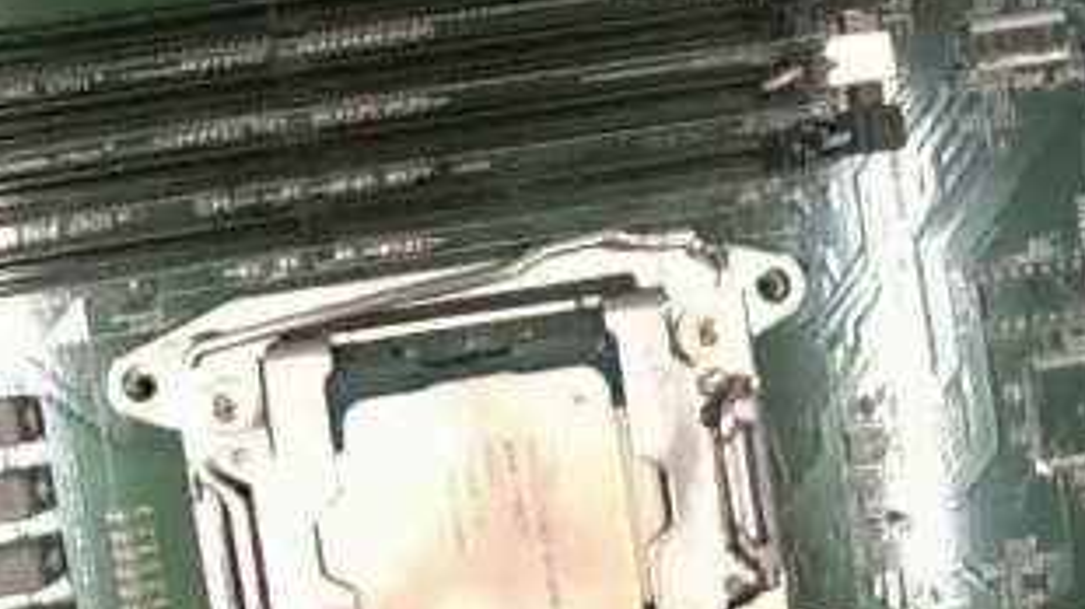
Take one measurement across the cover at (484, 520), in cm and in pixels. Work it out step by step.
Actual size ≈ 8.3 cm
Edge pixels: (206, 569), (768, 471)
Size in the image = √((768 − 206)² + (569 − 471)²) = 570 px
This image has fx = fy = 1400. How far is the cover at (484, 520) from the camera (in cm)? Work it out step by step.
Depth = focal length × actual size / size in the image = 1400 × 8.3 / 570 = 20.4 cm
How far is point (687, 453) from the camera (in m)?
0.20
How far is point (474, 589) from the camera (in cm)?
19.9
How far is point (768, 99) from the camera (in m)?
0.20
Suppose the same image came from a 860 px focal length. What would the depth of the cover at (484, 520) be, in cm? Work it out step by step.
Depth = focal length × actual size / size in the image = 860 × 8.3 / 570 = 12.5 cm
